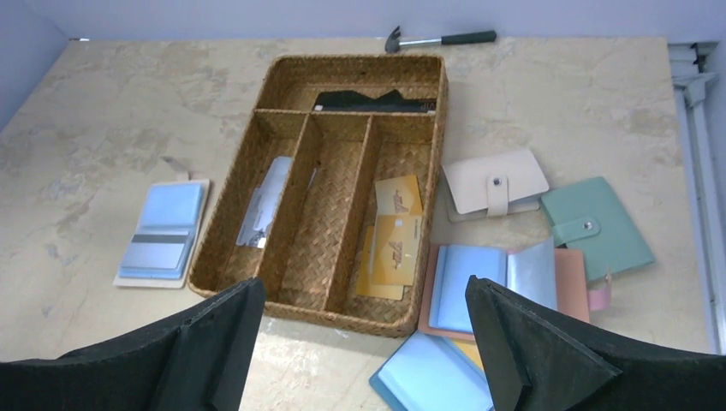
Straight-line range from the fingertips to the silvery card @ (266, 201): 0.381 m.
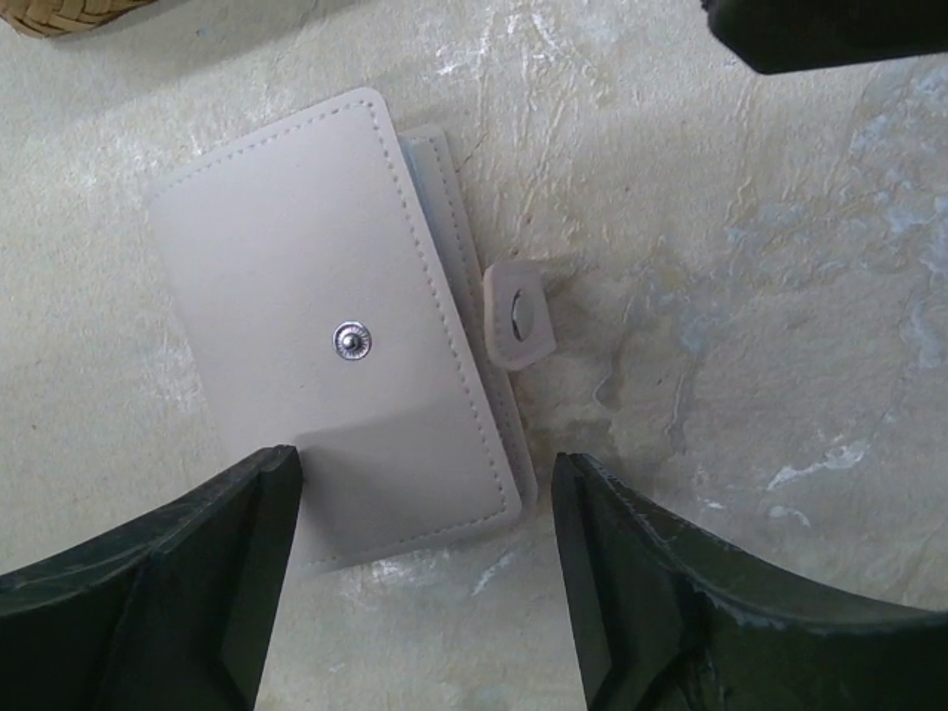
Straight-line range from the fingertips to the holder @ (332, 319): 0.040 m.
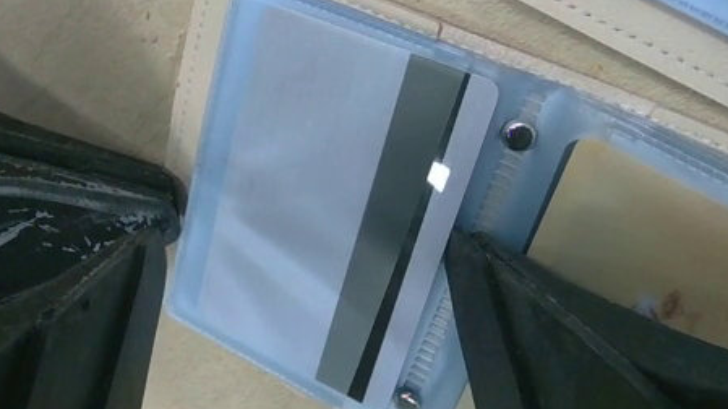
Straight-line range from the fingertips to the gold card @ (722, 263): 0.082 m.
